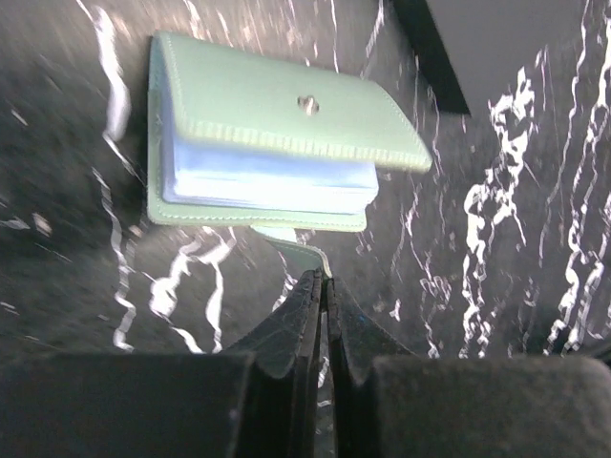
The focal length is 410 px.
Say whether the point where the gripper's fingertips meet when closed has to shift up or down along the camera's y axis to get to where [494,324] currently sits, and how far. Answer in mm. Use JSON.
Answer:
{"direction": "down", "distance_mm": 65}

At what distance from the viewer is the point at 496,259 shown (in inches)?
12.80

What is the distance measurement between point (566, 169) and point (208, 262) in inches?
11.71

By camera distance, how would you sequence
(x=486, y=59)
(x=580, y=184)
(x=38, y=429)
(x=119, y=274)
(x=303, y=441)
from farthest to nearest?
(x=580, y=184) > (x=486, y=59) > (x=119, y=274) > (x=303, y=441) > (x=38, y=429)

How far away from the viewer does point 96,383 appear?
0.109 feet

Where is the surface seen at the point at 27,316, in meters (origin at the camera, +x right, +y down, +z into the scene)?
(-0.124, 0.039, 0.190)

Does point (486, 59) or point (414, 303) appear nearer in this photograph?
point (486, 59)

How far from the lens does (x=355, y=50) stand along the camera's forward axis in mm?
217

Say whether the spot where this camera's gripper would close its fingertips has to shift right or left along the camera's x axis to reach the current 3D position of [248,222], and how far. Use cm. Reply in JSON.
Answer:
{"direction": "left", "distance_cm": 2.9}

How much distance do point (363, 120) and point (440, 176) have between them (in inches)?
4.84

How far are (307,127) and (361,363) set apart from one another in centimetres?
10.0

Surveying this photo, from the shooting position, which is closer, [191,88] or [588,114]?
[191,88]

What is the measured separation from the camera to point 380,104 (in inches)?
7.22

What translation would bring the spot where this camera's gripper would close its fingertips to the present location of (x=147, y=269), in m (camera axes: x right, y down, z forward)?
(-0.084, 0.001, 0.057)

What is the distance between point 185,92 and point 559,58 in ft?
0.91

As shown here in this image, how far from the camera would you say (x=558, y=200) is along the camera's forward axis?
33.9 centimetres

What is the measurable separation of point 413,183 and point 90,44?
0.614 ft

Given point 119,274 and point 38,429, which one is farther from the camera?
point 119,274

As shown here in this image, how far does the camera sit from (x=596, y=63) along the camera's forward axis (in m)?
0.30

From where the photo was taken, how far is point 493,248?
0.32 meters

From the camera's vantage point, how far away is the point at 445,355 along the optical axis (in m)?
0.34

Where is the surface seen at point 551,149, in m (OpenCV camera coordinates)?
(0.194, -0.063, 0.313)

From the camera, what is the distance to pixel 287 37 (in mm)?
200

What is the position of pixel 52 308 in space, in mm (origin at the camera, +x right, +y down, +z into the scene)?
(-115, 36, 194)

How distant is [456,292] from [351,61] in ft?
0.64

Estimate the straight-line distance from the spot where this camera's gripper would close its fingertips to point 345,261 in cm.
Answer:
11.1

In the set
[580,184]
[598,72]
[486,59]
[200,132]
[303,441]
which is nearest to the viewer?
[303,441]
